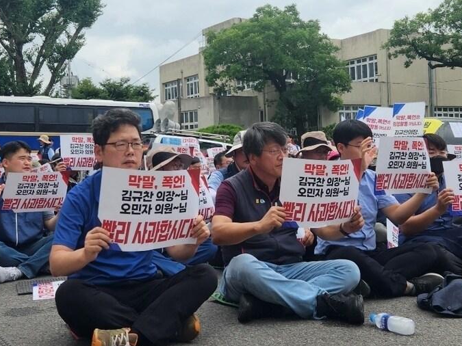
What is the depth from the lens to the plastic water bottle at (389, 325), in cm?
417.2
